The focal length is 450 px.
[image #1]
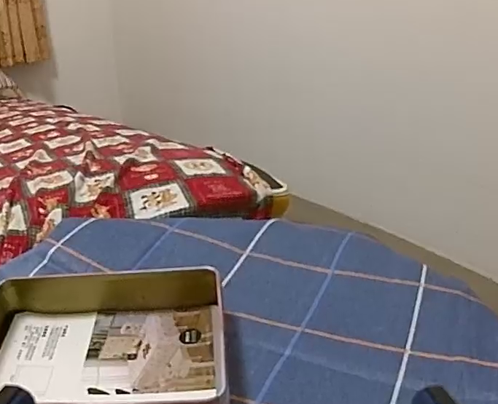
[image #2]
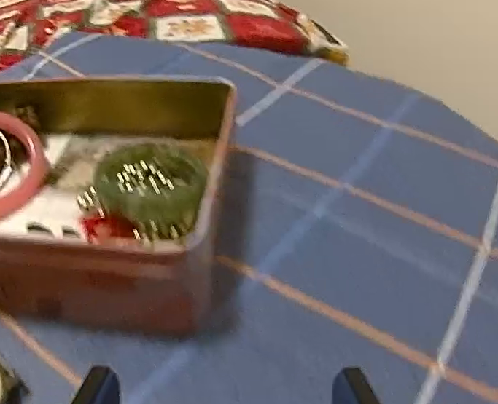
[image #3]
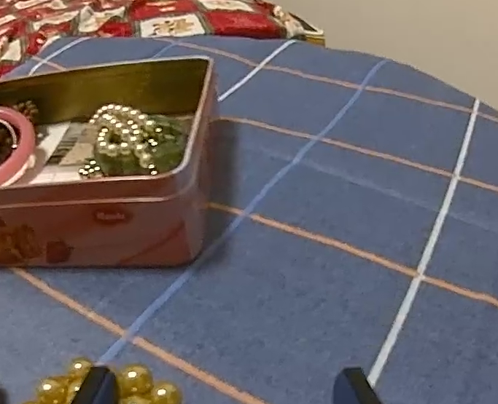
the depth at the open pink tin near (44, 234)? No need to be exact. 19 cm
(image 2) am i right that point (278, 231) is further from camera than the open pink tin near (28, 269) yes
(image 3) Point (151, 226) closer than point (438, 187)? yes
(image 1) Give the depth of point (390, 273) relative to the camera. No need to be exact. 42 cm
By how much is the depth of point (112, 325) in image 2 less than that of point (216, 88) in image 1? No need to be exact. 177 cm
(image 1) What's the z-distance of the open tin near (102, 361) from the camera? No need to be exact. 32 cm
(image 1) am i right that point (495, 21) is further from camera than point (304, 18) no
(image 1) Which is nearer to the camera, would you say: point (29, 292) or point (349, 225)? point (29, 292)
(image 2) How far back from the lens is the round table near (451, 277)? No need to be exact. 21 cm
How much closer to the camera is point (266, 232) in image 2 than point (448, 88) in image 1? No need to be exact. 98 cm
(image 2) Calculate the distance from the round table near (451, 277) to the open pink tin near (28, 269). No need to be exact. 20 cm
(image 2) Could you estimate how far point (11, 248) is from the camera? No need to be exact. 15 cm
